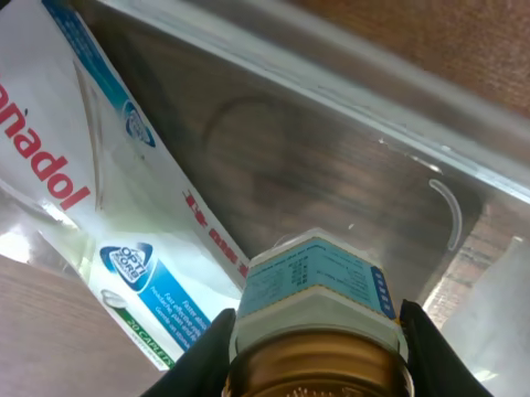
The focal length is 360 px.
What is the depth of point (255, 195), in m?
0.145
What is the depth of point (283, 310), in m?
0.077
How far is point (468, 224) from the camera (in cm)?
14.5
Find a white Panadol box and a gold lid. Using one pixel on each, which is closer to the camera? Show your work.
White Panadol box: at (49, 122), depth ≈ 10.4 cm
Gold lid: at (326, 363), depth ≈ 6.8 cm
Compare the depths: 6.8 < 10.4
Answer: gold lid
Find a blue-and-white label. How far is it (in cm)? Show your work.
Position in the image: (316, 264)
Edges: (248, 277), (384, 279)
Apparent span = √((384 − 248)² + (279 − 277)²) = 136 px
Physical span ≈ 3.6 cm
Depth = focal length × physical span / apparent span = 360 × 3.6 / 136 = 9.5 cm
